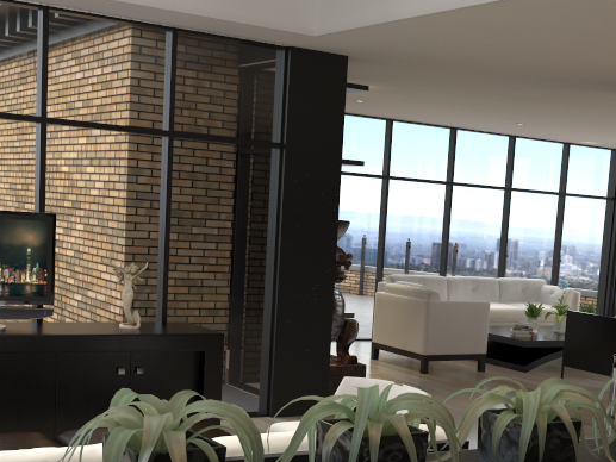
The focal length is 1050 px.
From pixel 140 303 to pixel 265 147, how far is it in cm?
147

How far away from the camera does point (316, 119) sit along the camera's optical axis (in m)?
8.00

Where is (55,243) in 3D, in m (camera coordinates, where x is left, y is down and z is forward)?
(1.54, 0.09, 6.71)

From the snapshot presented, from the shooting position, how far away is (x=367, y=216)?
13.1 meters

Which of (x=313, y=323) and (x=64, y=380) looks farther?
(x=313, y=323)

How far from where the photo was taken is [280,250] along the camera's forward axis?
311 inches

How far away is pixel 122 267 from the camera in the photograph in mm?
7431

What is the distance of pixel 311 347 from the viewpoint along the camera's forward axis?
26.5 ft

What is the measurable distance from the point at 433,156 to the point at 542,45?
21.7 ft

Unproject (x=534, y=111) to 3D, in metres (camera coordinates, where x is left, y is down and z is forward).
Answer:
(-2.33, -1.23, 10.88)

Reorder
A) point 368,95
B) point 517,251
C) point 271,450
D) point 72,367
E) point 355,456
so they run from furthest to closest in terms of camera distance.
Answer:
1. point 517,251
2. point 368,95
3. point 72,367
4. point 271,450
5. point 355,456

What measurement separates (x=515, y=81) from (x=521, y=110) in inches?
86.7

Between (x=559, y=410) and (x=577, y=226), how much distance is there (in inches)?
522

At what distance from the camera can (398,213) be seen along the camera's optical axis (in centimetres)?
1329

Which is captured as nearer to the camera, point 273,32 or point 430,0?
point 430,0

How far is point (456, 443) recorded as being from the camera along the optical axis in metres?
1.84

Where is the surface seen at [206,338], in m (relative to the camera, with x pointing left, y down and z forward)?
(0.65, 0.70, 6.89)

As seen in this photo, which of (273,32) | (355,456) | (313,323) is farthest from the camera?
(313,323)

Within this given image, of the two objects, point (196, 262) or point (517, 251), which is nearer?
point (196, 262)

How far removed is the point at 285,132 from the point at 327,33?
953 mm

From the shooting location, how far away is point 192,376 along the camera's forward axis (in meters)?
6.95

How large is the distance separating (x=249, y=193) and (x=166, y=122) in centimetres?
79

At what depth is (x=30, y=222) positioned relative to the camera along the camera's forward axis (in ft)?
21.8
